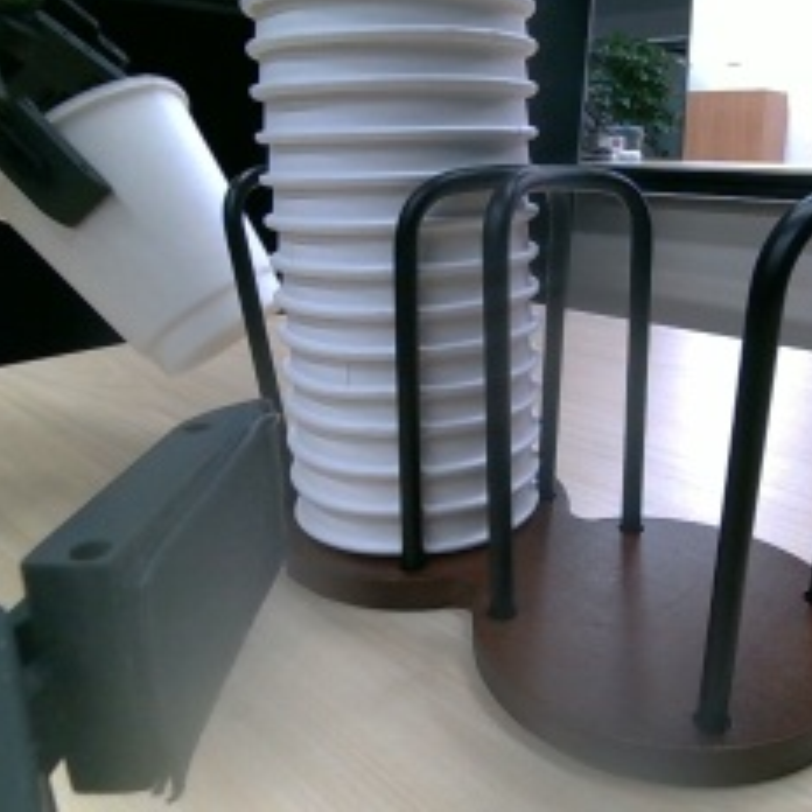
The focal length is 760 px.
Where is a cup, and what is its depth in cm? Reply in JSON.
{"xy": [141, 257], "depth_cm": 28.2}
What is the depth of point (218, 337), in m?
0.298
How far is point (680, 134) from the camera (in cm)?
452.2
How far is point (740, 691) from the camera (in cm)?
18.2
